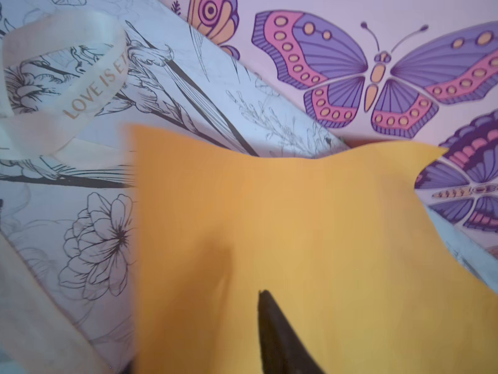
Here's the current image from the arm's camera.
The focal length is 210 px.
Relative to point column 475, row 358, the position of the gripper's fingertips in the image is higher.
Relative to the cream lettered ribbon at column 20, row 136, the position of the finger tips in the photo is lower.
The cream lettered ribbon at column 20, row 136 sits 5 in from the gripper's fingertips.
